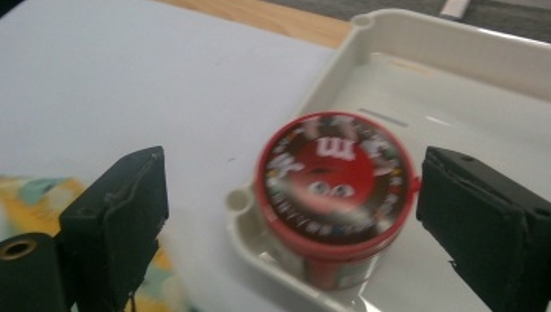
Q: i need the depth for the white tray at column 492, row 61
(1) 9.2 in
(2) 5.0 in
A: (1)
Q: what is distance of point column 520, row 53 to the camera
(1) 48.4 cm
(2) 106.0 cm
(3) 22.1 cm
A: (3)
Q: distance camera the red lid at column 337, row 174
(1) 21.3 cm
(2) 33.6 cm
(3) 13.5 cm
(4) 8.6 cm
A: (3)
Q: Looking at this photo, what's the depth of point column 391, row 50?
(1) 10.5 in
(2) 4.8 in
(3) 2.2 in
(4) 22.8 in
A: (1)
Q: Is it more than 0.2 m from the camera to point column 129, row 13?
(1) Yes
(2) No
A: (1)
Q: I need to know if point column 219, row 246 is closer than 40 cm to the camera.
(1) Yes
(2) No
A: (1)
